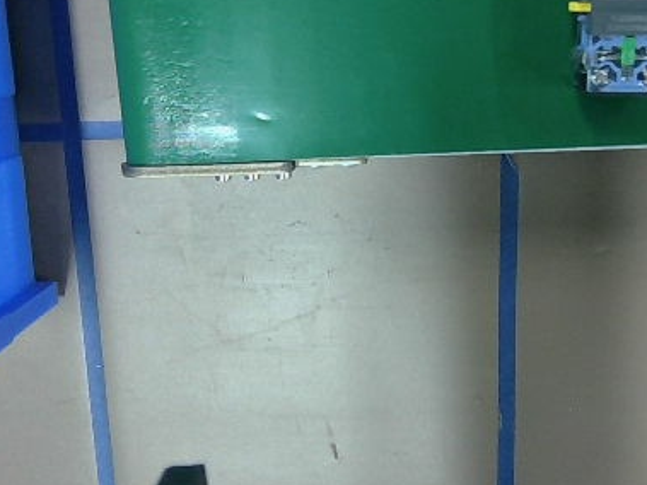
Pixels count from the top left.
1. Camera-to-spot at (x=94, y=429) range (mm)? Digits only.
491
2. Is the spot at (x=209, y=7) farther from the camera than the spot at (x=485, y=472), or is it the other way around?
spot at (x=485, y=472)
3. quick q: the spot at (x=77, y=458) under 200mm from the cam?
No.
